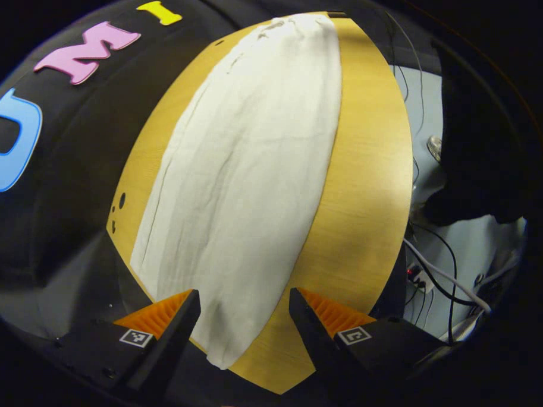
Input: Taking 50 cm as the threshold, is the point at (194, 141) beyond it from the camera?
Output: No.
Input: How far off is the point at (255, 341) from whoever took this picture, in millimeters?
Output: Around 144 mm.
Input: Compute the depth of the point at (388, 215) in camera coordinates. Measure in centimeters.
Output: Around 13 cm.
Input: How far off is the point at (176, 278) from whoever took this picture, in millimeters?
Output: Around 218 mm.
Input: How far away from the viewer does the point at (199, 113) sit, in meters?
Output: Around 0.31 m.
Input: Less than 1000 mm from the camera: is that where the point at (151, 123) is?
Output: Yes.
